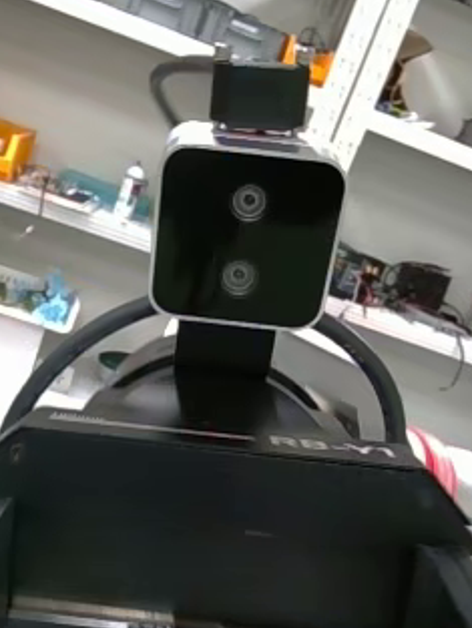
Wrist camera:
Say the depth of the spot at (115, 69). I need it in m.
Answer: 2.63 m.
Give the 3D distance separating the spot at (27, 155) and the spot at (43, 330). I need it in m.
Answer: 0.56 m.
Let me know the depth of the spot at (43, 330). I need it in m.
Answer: 2.46 m.
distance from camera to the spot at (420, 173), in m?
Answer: 2.82 m.
